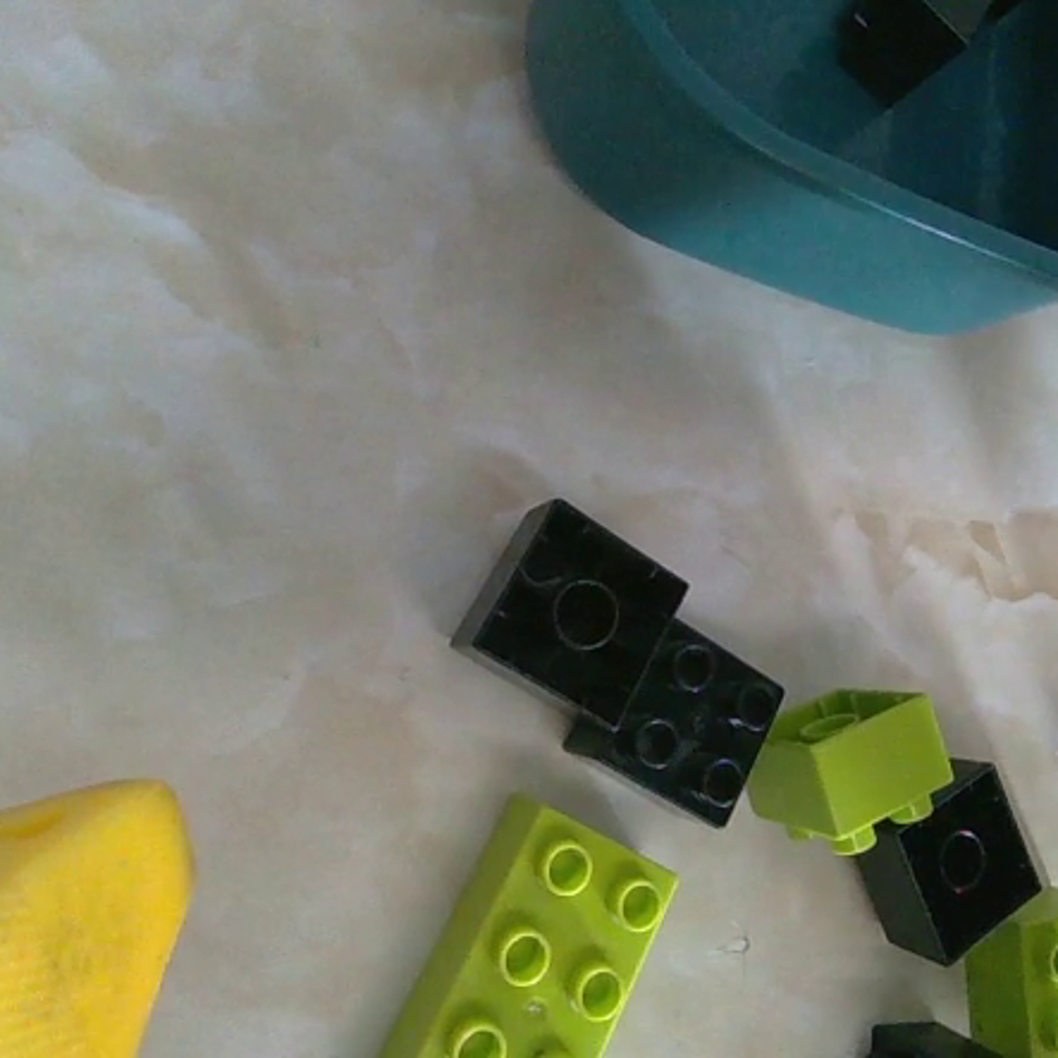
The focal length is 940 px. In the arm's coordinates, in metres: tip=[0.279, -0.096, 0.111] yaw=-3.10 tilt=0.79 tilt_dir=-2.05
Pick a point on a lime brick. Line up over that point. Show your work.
Lime brick: at (533, 968)
Going straight down, the gripper lands at: (422, 763)
Gap right in the picture ≈ 0.016 m
Gap up in the picture ≈ -0.034 m
Picture right, in the arm's axes = (cos(yaw), sin(yaw)) = (cos(-3.10), sin(-3.10)) = (-0.999, -0.042)
Picture up, in the arm's axes = (-sin(yaw), cos(yaw)) = (0.042, -0.999)
Move = gap right · picture right + gap up · picture up = 0.016 · (-0.999, -0.042) + (-0.034) · (0.042, -0.999) = (-0.017, 0.033) m
New position = tip + move = (0.279, -0.096) + (-0.017, 0.033) = (0.262, -0.063) m
Length of the move = √((-0.017)² + 0.033²) = 0.037 m
Lined up before moving (within 0.02 m)? 0.037 ≥ 0.02, so no
